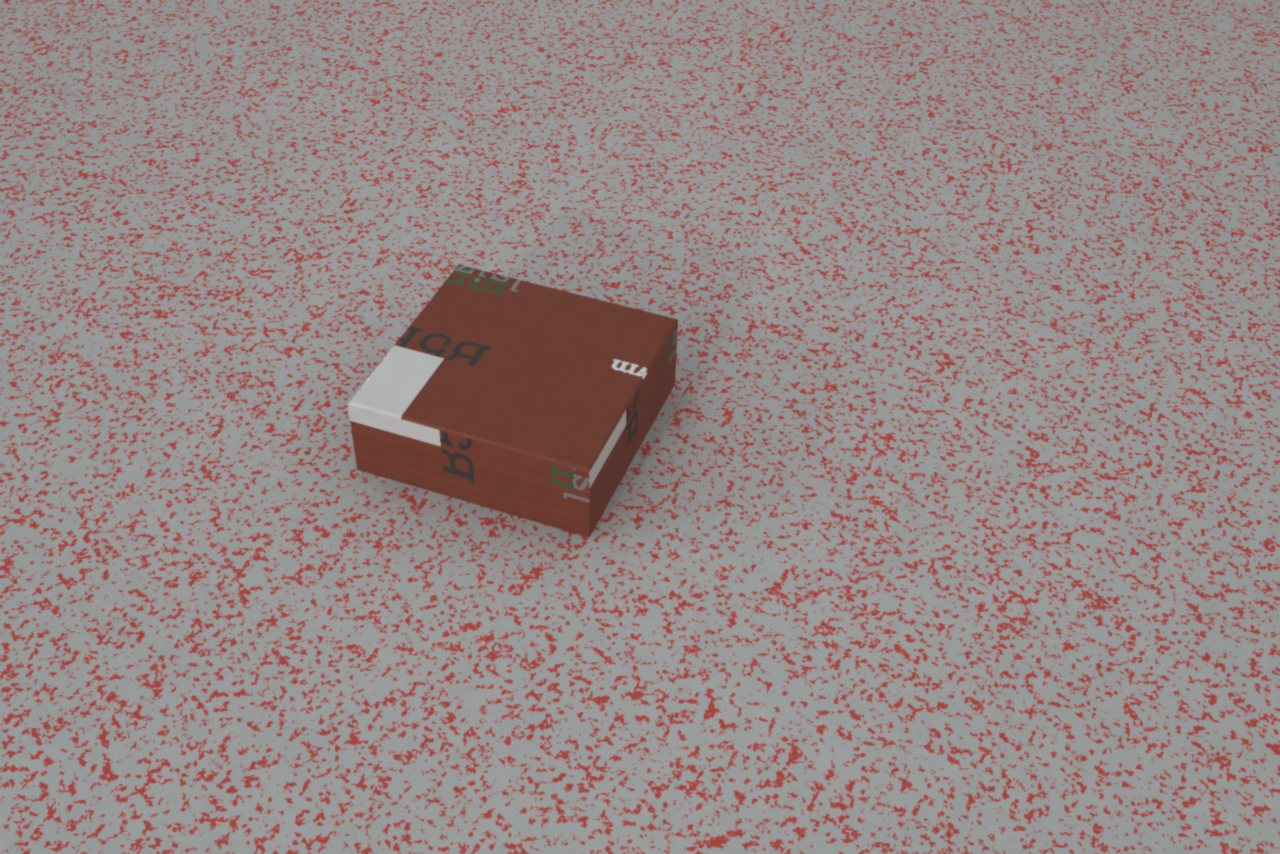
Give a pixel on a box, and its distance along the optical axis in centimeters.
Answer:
[516,398], 46.1 centimeters

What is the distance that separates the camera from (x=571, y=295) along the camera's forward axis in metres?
0.499

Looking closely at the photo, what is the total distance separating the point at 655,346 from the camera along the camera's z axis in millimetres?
481

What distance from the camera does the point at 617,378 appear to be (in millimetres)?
469

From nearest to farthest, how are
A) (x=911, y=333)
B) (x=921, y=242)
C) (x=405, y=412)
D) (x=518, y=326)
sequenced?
(x=405, y=412)
(x=518, y=326)
(x=911, y=333)
(x=921, y=242)

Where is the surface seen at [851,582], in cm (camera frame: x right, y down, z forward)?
(6.2, 4.6, 44.8)

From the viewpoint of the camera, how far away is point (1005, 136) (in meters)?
0.633

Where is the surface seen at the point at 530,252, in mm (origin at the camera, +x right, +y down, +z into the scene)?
(-40, -64, 565)

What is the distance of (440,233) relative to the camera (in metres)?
0.573

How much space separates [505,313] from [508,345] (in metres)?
0.016

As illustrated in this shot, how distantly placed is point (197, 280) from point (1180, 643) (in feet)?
1.152

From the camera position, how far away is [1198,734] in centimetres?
41.0

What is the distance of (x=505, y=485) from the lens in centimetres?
45.6

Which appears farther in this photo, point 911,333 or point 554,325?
point 911,333

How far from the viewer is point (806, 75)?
66.6 cm

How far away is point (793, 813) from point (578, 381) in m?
0.149

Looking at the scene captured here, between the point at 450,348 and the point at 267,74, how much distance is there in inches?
9.48

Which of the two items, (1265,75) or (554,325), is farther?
(1265,75)
